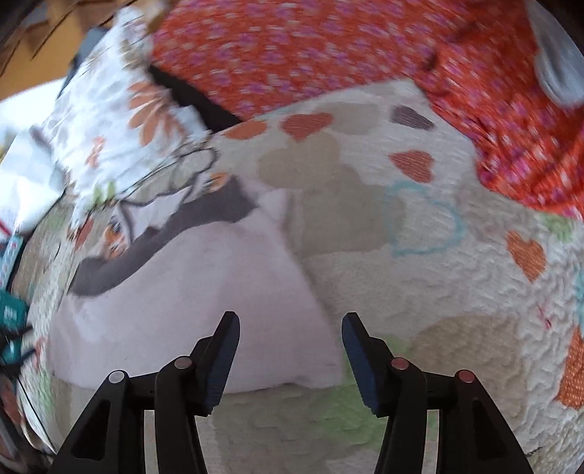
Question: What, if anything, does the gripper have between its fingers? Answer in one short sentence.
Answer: The gripper isn't holding anything.

Question: Distance of the quilt located at (449, 298) from the lens? No need to be exact. Answer in a sentence.
Answer: Relative to the camera, the quilt located at (449, 298) sits at a depth of 7 in.

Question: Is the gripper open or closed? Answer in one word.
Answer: Open

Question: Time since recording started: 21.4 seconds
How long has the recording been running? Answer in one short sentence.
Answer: The recording has been running for 21.4 seconds.

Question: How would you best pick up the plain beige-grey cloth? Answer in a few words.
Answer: Pinch a fold and lift gently.

